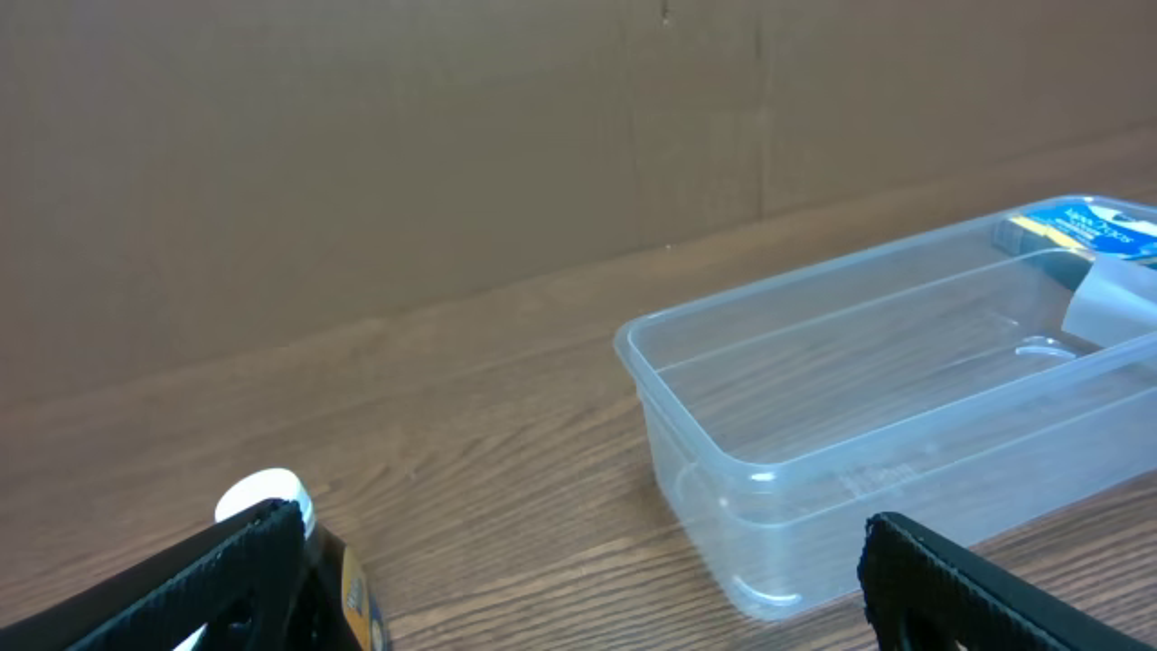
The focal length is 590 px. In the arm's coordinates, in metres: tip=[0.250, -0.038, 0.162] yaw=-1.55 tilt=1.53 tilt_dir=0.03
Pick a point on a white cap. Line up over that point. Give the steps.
White cap: at (275, 481)
Going straight down, the gripper lands: below the picture
Error right in the picture ≈ -0.122 m
Error up in the picture ≈ 0.095 m
Picture right, in the arm's axes = (cos(yaw), sin(yaw)) = (cos(-1.55), sin(-1.55)) = (0.021, -1.000)
Picture up, in the arm's axes = (-sin(yaw), cos(yaw)) = (1.000, 0.021)
Move = error right × picture right + error up × picture up = -0.122 × (0.021, -1.000) + 0.095 × (1.000, 0.021) = (0.092, 0.124) m
Target = tip + move = (0.250, -0.038) + (0.092, 0.124) = (0.342, 0.086) m
Distance to move = √(0.092² + 0.124²) = 0.154 m
Lined up before moving (within 0.02 m)? 0.154 ≥ 0.02, so no
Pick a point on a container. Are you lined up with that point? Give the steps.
Container: at (877, 382)
Going straight down, the gripper lands: below the picture
Error right in the picture ≈ 0.168 m
Error up in the picture ≈ 0.242 m
Picture right, in the arm's axes = (cos(yaw), sin(yaw)) = (cos(-1.55), sin(-1.55)) = (0.021, -1.000)
Picture up, in the arm's axes = (-sin(yaw), cos(yaw)) = (1.000, 0.021)
Move = error right × picture right + error up × picture up = 0.168 × (0.021, -1.000) + 0.242 × (1.000, 0.021) = (0.246, -0.163) m
Target = tip + move = (0.250, -0.038) + (0.246, -0.163) = (0.496, -0.201) m
Distance to move = √(0.246² + (-0.163)²) = 0.295 m
Lined up (within 0.02 m)? 0.295 ≥ 0.02, so no
